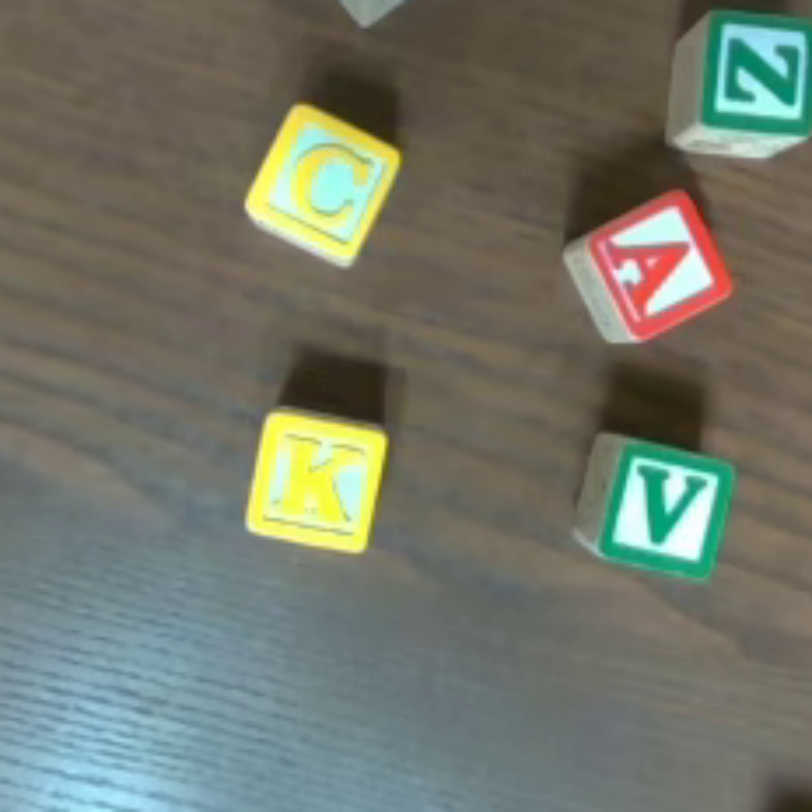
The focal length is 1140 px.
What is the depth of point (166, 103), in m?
0.303
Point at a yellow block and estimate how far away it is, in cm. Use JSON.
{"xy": [327, 169], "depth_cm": 27.6}
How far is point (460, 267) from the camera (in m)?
0.309
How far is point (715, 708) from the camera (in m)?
0.317
